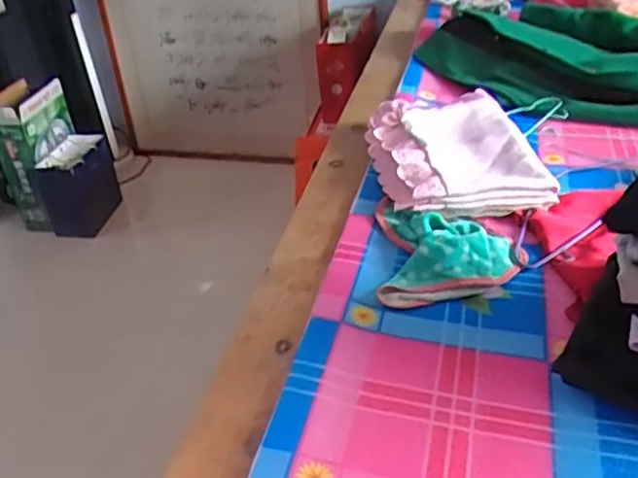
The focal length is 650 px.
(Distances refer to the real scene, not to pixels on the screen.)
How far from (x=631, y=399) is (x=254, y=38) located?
1.879 metres

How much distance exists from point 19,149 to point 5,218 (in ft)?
1.172

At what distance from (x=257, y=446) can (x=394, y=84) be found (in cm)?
97.6

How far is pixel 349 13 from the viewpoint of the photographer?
2.038 metres

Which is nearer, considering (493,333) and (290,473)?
(290,473)

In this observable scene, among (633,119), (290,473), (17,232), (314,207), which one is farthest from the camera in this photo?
(17,232)

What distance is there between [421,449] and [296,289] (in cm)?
28.8

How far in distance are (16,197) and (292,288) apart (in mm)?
1731

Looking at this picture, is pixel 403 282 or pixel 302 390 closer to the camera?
pixel 302 390

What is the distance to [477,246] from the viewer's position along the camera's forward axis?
88.0 centimetres

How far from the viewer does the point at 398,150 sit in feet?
3.389

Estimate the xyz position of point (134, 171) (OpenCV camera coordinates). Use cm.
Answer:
(-68.3, -25.0, 239.9)

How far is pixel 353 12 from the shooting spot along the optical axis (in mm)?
2065

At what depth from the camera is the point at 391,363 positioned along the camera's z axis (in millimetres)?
744

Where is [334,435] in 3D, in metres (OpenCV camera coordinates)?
(0.015, 0.200, 0.657)

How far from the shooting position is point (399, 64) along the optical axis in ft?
4.782

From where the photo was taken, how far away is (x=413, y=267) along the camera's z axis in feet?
2.839

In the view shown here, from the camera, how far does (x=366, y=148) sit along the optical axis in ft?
3.648

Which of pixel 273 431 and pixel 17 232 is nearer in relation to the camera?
pixel 273 431

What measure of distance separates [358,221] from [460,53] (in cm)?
58.9

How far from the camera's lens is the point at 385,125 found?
43.74 inches

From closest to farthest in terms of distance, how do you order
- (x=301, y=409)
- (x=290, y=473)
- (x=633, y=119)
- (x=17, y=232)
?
(x=290, y=473) < (x=301, y=409) < (x=633, y=119) < (x=17, y=232)

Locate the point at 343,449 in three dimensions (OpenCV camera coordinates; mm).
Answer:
(25, 210, 646)
